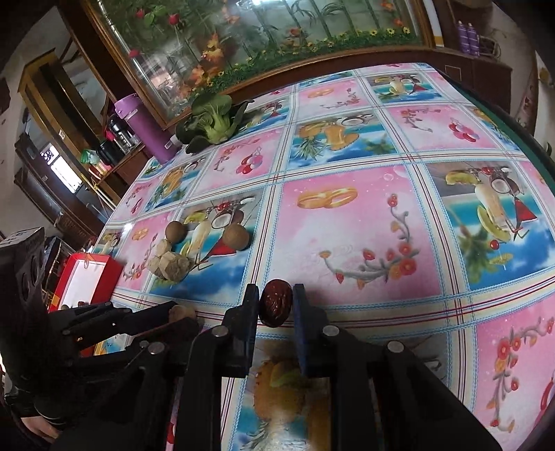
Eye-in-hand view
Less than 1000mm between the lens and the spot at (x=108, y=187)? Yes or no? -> No.
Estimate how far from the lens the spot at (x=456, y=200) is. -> Around 12.6cm.
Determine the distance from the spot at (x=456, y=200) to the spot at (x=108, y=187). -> Around 237.5cm.
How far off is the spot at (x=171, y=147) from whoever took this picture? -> Around 47.7cm.
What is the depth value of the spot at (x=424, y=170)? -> Around 15.5cm.
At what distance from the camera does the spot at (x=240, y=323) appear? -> Around 8.4cm.
